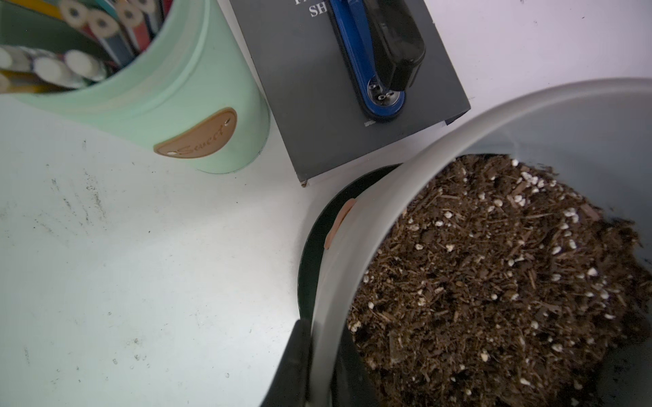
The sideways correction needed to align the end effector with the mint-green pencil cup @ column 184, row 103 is 7.1 cm to the left.
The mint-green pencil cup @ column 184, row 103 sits 11.9 cm from the camera.
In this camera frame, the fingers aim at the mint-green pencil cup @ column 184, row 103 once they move up.
